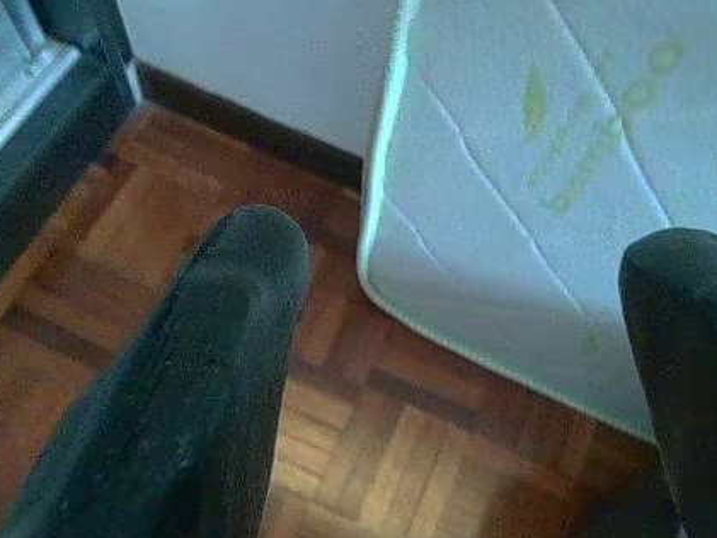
Work out how far the wood floor near column 378, row 440 is from the camera's viewpoint.
[A] 49.5 centimeters
[B] 74.1 centimeters
[C] 33.0 centimeters
Answer:
B
Say the depth of the surface at column 549, row 38.
[A] 56.2 centimeters
[B] 32.5 centimeters
Answer:
B
Which one is more in the foreground, the surface at column 404, row 317 or the surface at column 457, row 220?
[A] the surface at column 404, row 317
[B] the surface at column 457, row 220
Answer:
B
Which is farther out, the surface at column 401, row 286 or the surface at column 671, row 264?
[A] the surface at column 401, row 286
[B] the surface at column 671, row 264
Answer:
A
Between the wood floor near column 378, row 440 and the surface at column 671, row 264, what's the distance?
[A] 37.6 centimeters
[B] 67.8 centimeters
Answer:
B
Which of these two is further from the camera: the surface at column 53, row 446, the surface at column 367, row 361?
[A] the surface at column 367, row 361
[B] the surface at column 53, row 446
Answer:
A
